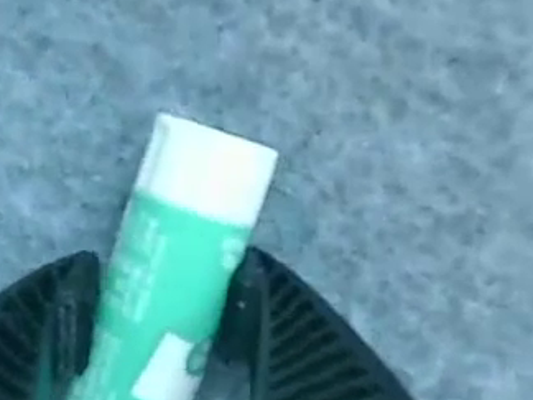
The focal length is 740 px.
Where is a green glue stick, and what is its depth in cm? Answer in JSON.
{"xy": [186, 214], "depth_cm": 10.9}
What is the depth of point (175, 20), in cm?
12.5
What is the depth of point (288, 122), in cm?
12.2
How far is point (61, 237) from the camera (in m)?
0.129
